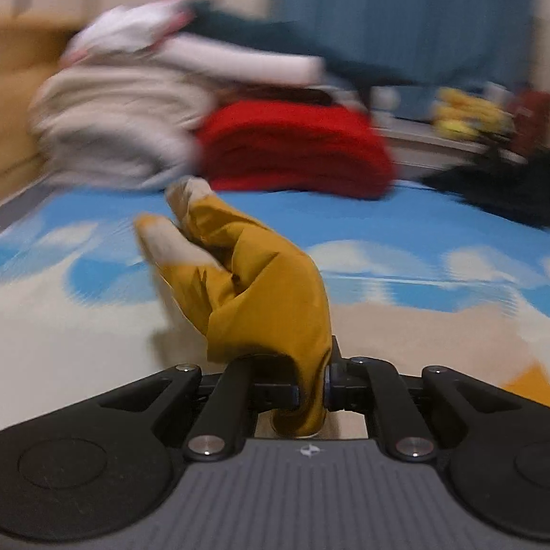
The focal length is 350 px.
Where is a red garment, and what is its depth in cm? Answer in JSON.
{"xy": [255, 144], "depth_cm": 94.1}
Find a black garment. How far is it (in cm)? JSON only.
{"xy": [545, 191], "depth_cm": 103.8}
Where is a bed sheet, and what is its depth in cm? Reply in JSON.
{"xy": [55, 317], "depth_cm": 46.0}
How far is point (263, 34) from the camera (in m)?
0.999
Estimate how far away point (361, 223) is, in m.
0.894
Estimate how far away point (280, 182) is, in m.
1.019
